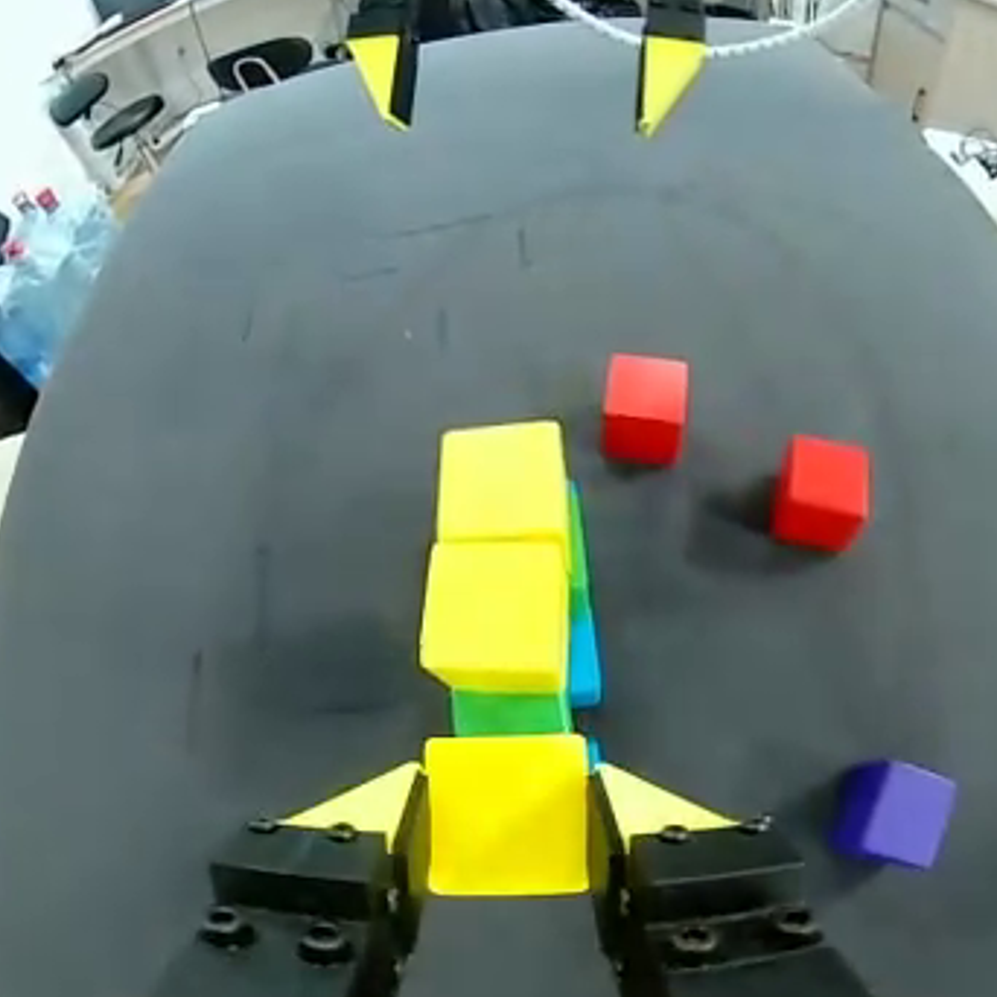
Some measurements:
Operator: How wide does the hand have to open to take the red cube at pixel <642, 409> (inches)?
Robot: 1.3
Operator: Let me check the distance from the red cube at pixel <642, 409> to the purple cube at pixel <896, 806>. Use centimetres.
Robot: 16.6
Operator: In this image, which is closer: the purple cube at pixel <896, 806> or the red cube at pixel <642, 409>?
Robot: purple cube
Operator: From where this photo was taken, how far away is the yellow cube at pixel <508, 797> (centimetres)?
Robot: 10.6
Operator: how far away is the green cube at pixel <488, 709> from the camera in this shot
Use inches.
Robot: 6.0
